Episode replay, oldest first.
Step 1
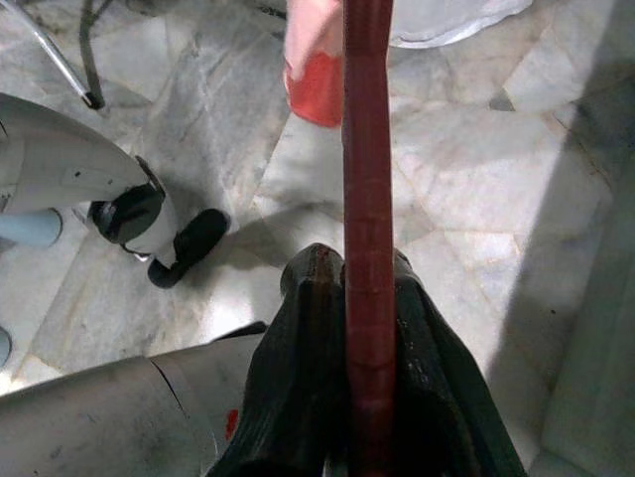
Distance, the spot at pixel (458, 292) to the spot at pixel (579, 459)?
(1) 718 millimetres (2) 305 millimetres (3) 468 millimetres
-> 2
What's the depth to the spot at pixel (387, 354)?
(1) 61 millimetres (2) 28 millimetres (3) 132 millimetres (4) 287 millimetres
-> 1
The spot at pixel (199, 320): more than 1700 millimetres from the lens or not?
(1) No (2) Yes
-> 1
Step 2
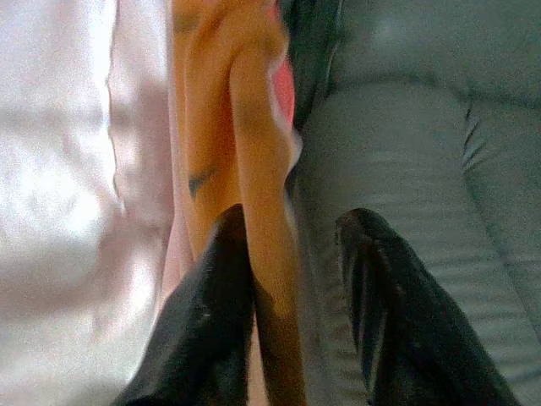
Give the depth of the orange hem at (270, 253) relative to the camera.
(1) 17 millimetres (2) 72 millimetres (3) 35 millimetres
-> 2
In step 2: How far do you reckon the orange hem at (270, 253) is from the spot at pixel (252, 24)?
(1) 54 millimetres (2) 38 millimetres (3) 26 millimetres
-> 1
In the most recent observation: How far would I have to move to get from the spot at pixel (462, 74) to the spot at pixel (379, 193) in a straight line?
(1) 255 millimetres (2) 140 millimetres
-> 1
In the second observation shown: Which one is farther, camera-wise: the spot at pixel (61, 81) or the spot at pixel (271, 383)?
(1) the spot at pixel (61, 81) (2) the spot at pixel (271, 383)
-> 1
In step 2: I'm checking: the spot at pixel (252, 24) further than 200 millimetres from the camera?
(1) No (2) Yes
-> 1
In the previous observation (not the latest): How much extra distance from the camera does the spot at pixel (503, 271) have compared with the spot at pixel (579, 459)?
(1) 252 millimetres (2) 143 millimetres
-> 1
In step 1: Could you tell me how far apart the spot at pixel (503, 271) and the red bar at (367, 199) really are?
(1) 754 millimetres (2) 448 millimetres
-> 1
